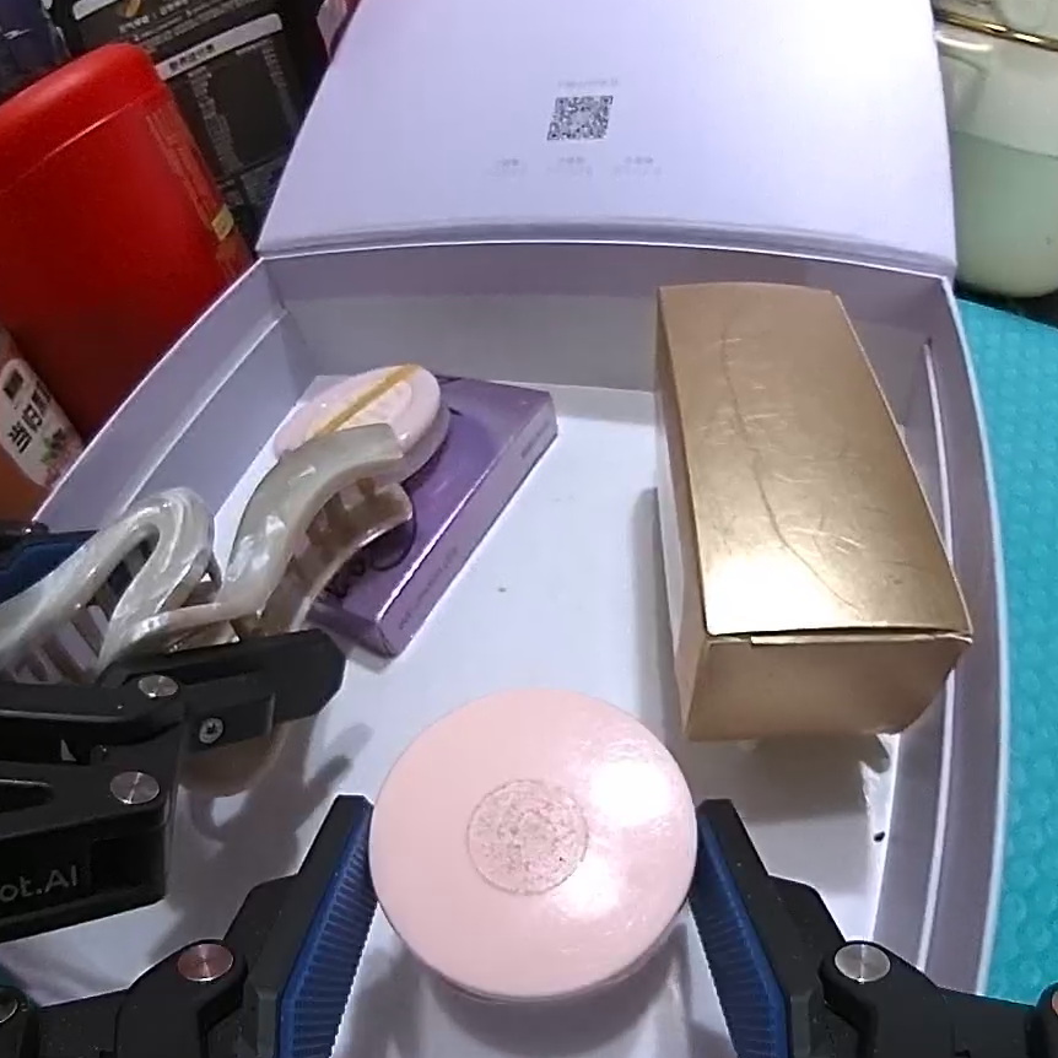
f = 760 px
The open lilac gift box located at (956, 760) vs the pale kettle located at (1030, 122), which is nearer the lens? The open lilac gift box.
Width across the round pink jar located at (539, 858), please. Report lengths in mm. 48 mm.
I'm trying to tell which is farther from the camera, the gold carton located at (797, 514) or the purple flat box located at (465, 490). The purple flat box.
